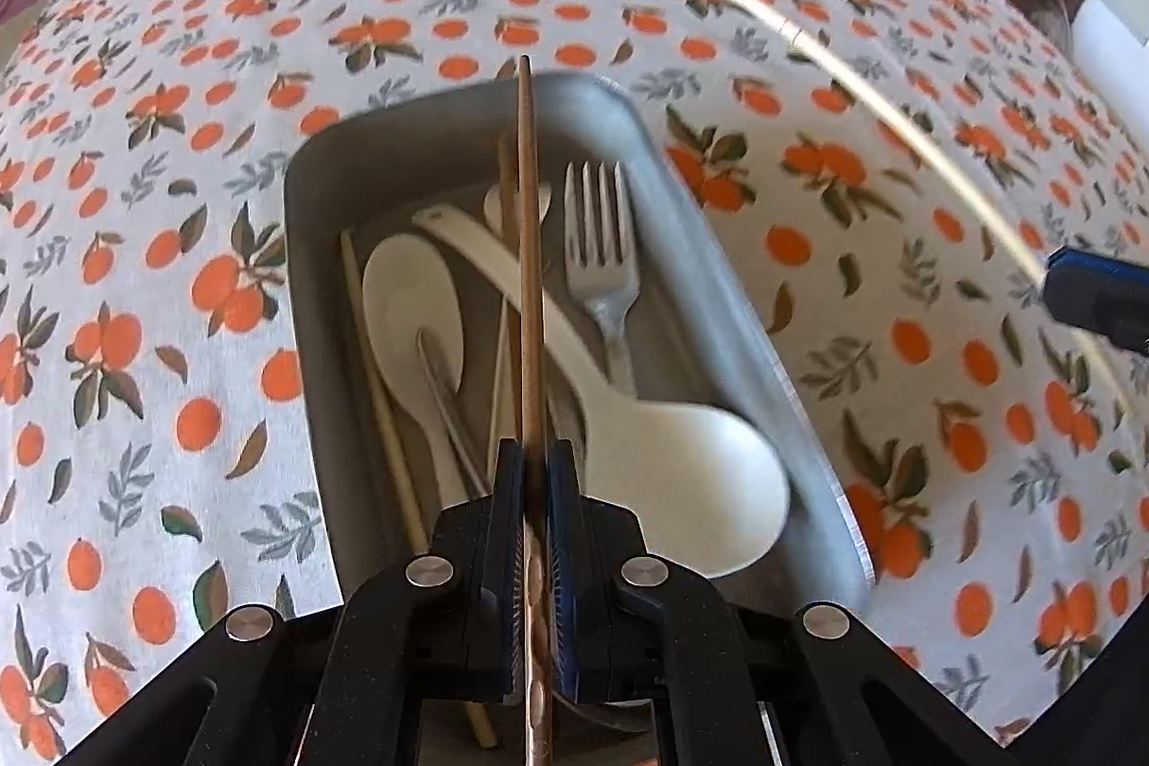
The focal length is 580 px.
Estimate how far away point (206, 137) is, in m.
0.266
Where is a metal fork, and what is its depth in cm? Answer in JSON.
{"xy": [597, 210], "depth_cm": 21.8}
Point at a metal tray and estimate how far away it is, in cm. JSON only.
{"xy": [376, 166], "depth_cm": 20.9}
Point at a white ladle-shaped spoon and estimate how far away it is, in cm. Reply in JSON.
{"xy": [707, 487], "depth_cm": 15.7}
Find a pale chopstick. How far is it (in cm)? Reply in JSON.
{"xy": [408, 499], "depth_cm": 17.6}
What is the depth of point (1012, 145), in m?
0.274
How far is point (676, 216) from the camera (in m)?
0.182
